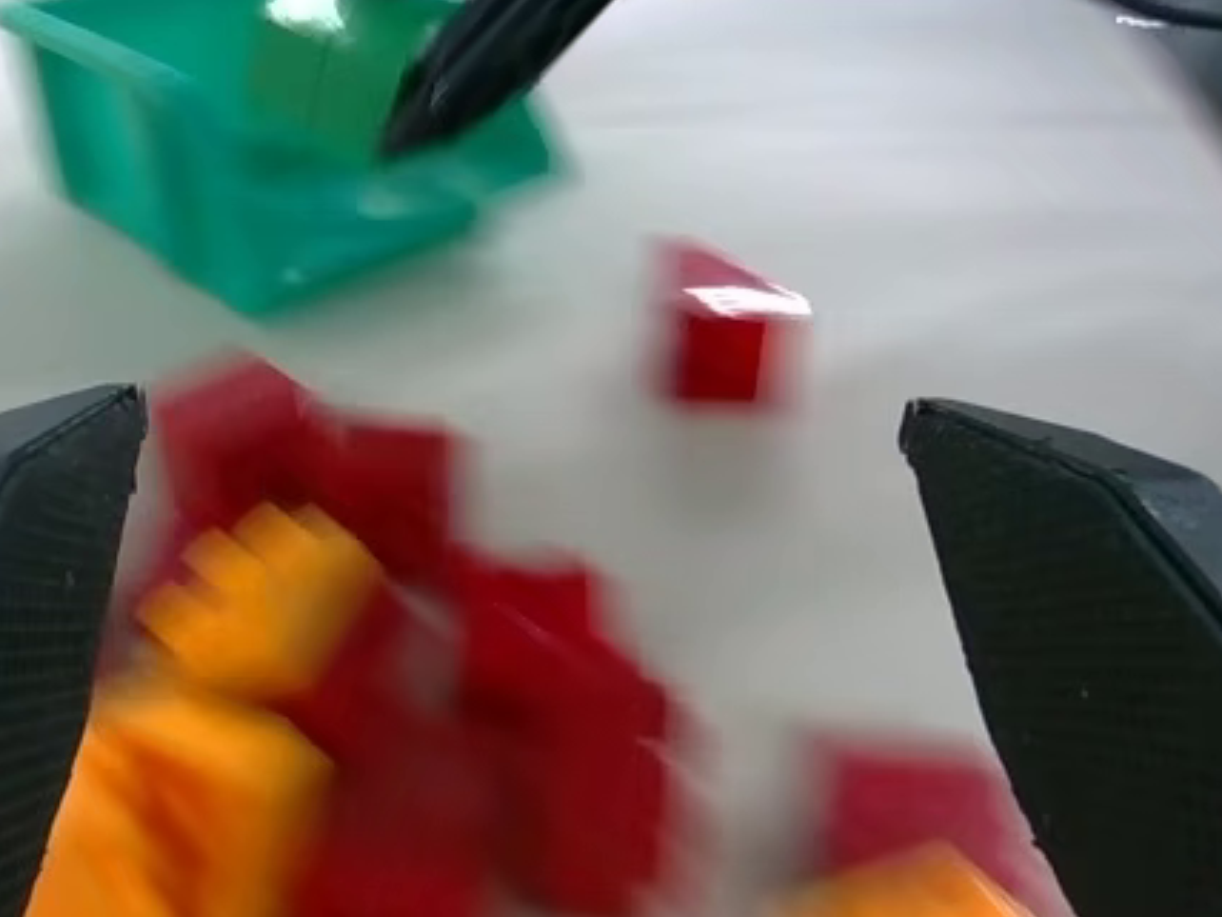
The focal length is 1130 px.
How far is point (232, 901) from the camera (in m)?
0.172
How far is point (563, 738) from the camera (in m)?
0.186
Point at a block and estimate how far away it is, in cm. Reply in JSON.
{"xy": [729, 327], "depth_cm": 31.3}
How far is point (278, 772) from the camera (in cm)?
17.5
